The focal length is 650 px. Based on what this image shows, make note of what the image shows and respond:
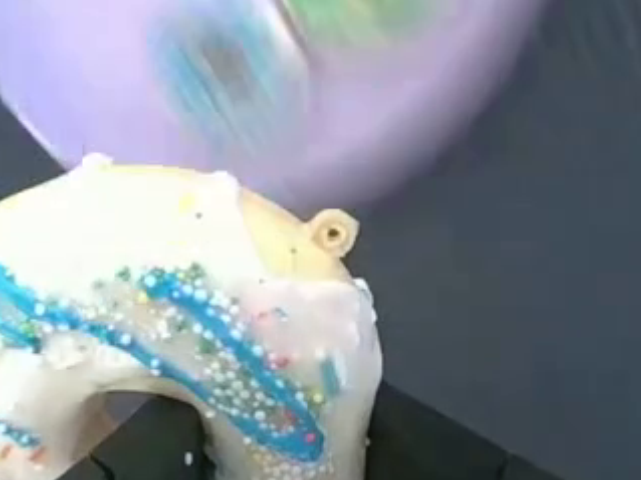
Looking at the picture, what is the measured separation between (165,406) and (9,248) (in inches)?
1.17

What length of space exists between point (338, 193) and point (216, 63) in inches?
2.23

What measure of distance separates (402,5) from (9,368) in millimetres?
154

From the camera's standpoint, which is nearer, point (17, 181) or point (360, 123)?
point (360, 123)

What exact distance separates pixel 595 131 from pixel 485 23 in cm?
4.3

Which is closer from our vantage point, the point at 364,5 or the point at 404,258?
the point at 364,5

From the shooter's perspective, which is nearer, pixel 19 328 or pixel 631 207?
pixel 19 328

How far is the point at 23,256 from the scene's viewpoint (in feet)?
0.25

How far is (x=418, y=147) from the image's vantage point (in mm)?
209

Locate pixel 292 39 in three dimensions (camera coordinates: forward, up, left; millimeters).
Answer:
(200, 60, 9)

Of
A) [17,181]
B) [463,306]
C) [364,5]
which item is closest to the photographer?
[364,5]

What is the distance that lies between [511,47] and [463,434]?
5.81 inches

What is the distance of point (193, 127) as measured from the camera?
21.2 centimetres

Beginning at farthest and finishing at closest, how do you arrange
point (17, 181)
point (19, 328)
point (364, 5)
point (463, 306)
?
point (17, 181) → point (463, 306) → point (364, 5) → point (19, 328)

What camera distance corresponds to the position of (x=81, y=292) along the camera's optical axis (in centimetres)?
7.7

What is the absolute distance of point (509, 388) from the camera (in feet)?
0.70

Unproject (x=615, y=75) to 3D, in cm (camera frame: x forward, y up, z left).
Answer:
(19.7, 4.4, -7.9)

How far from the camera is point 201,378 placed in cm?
8.2

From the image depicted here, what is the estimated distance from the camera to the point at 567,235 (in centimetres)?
20.5

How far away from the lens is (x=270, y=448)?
0.09m

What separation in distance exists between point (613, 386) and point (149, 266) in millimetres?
172

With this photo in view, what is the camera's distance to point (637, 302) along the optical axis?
20.2cm

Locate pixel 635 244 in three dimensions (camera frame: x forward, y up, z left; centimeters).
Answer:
(20.1, -0.2, -8.7)
